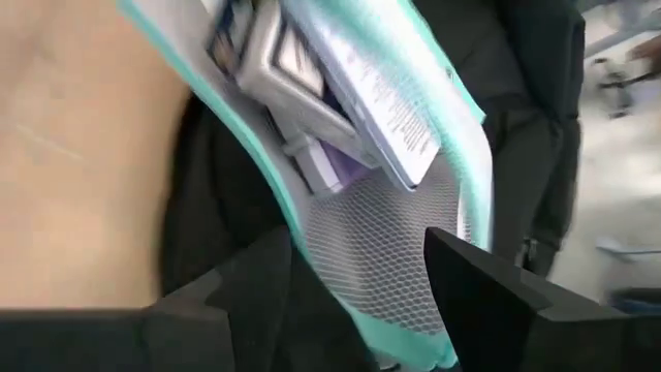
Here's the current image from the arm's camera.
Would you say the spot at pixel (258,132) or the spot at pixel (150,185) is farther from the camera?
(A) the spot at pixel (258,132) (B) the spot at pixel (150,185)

B

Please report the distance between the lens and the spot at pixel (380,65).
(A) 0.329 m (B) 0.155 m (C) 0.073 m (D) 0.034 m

B

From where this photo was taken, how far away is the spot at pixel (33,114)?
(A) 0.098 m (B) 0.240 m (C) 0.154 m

C

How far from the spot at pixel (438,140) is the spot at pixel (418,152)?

0.019 m.

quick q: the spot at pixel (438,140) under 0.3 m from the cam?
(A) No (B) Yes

B

